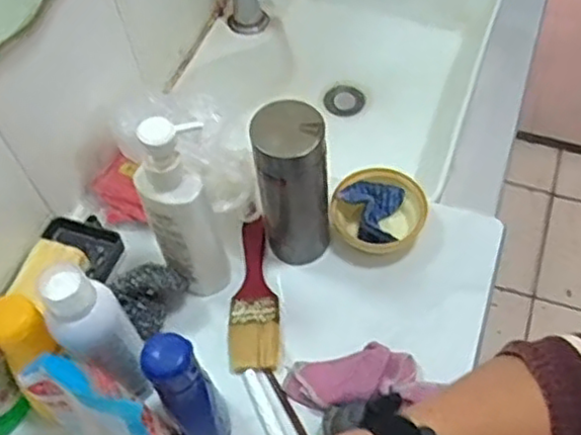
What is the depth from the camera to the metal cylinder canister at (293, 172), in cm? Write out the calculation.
Edges: (285, 99), (295, 265)
Physical size across the line of sight ~ 16.1 cm
Apparent size = sqrt((295 - 285)**2 + (265 - 99)**2) = 166 px
Focal length ~ 690 px
Distance from the camera = focal length * physical size / apparent size = 690 * 16.1 / 166 = 66.9 cm
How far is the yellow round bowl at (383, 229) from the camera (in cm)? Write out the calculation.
Edges: (328, 210), (428, 210)
Physical size across the line of sight ~ 10.8 cm
Apparent size = 428 - 328 = 100 px
Distance from the camera = focal length * physical size / apparent size = 690 * 10.8 / 100 = 74.5 cm
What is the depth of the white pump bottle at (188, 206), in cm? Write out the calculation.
Edges: (144, 119), (213, 295)
Physical size across the line of sight ~ 16.8 cm
Apparent size = sqrt((213 - 144)**2 + (295 - 119)**2) = 189 px
Distance from the camera = focal length * physical size / apparent size = 690 * 16.8 / 189 = 61.3 cm
